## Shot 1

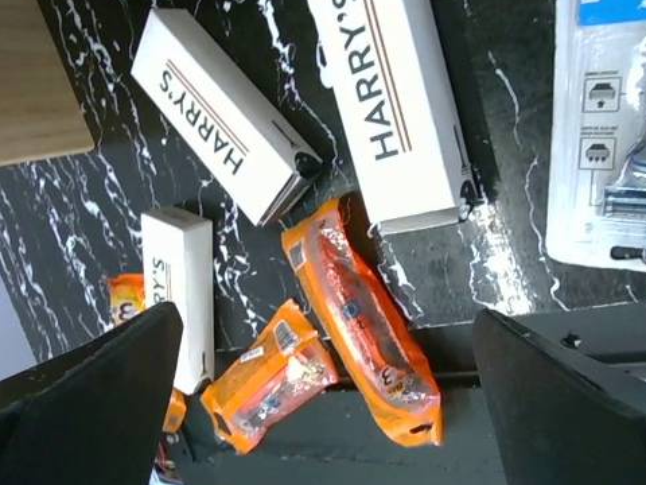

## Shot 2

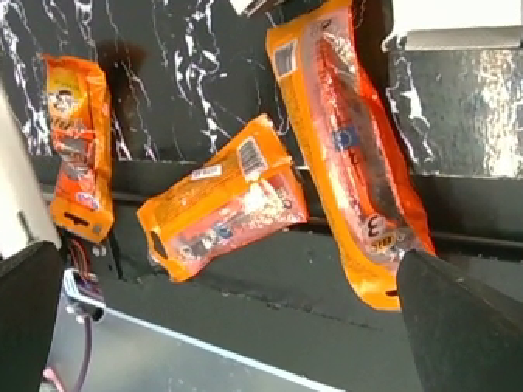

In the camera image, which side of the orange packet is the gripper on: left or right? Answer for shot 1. left
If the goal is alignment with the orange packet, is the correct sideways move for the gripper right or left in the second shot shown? right
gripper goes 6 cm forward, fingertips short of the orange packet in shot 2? yes
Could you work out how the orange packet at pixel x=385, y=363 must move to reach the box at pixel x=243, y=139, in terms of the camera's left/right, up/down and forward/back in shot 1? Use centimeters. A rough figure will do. 10 cm left; 15 cm up; 1 cm forward
